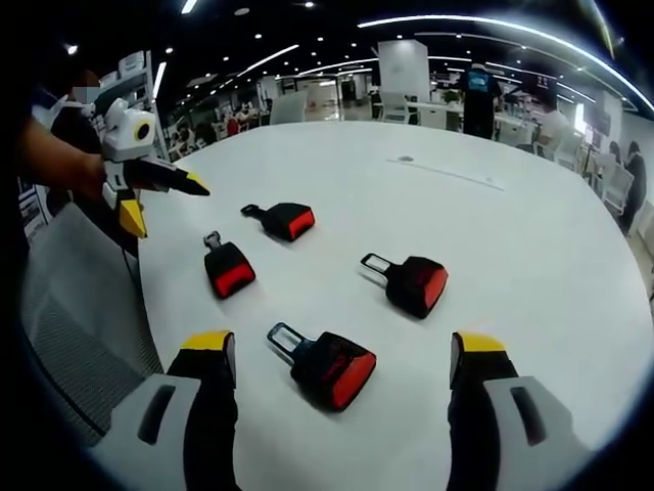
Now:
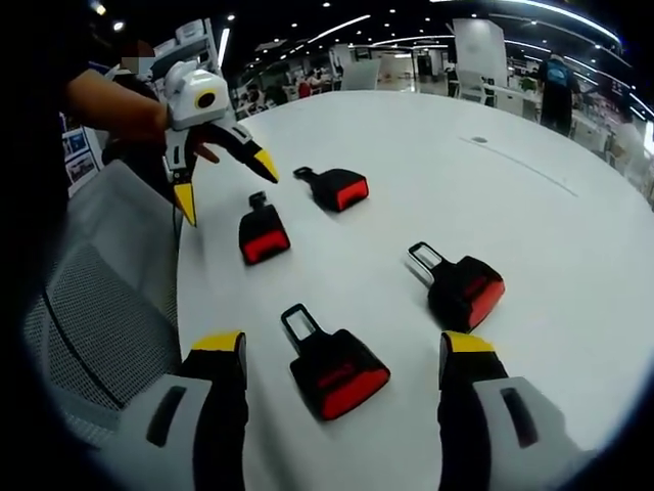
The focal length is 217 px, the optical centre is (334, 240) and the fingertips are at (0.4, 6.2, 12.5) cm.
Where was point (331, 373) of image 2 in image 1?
[329, 367]
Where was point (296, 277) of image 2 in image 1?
[269, 302]
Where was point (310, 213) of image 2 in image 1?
[265, 245]
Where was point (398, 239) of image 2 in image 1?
[349, 255]
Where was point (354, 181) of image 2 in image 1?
[301, 212]
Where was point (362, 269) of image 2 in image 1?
[324, 284]
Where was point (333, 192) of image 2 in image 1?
[284, 224]
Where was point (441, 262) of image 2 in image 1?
[390, 266]
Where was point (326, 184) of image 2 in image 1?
[275, 218]
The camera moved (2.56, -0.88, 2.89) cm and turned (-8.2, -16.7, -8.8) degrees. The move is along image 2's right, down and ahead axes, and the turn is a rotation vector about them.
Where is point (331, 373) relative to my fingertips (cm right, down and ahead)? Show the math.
Match in image 1: (329, 367)
Lens distortion: too large to triangulate
Depth by eye ≈ 10.8 cm
Right of the camera ≈ -0.2 cm
Down from the camera ≈ 7.7 cm
From the fingertips = (right, down, depth) - fingertips = (-0.2, 7.7, 10.8) - (0.4, 6.2, 12.5) = (-0.6, 1.5, -1.7) cm
Between the fingers? maybe
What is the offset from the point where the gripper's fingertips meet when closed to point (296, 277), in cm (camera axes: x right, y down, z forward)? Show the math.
Match in image 1: (269, 302)
Lens distortion: too large to triangulate
Depth by eye ≈ 20.1 cm
Right of the camera = (x - centre x) × depth / focal length = (296 - 334) × 20.1 / 217 = -3.5 cm
Down from the camera = (y - centre y) × depth / focal length = (277 - 240) × 20.1 / 217 = 3.4 cm
From the fingertips = (right, down, depth) - fingertips = (-3.5, 3.4, 20.1) - (0.4, 6.2, 12.5) = (-3.9, -2.8, 7.6) cm
Between the fingers? no
